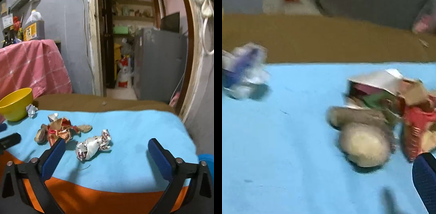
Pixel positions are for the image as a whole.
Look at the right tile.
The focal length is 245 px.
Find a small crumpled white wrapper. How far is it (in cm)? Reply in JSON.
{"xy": [245, 75], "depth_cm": 15.7}
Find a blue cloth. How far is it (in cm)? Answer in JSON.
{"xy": [267, 175], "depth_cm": 13.1}
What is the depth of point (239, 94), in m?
0.167
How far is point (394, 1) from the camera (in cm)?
107.7
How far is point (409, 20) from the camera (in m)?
1.158
